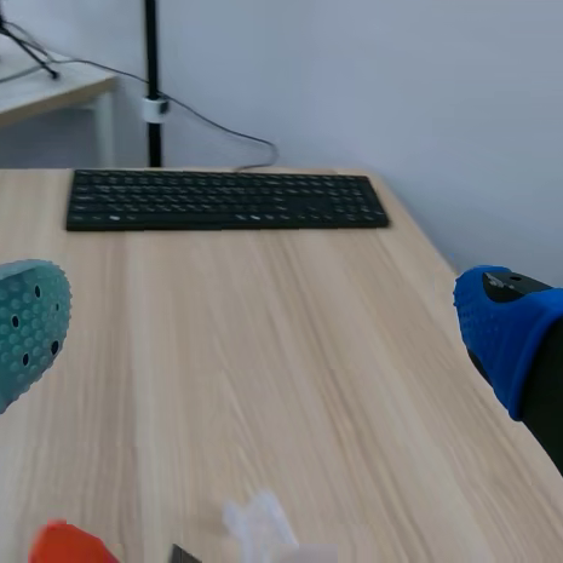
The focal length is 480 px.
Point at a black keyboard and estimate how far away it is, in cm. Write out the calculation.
Pixel: (109, 199)
Endpoints: (69, 200), (378, 200)
Size in pixels = 378 - 69 = 309 px
Real size ≈ 40.5 cm
Depth = focal length * real size / size in pixels = 480 * 40.5 / 309 = 62.9 cm
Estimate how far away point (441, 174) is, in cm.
73.0
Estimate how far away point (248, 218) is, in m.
0.60
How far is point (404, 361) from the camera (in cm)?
48.3
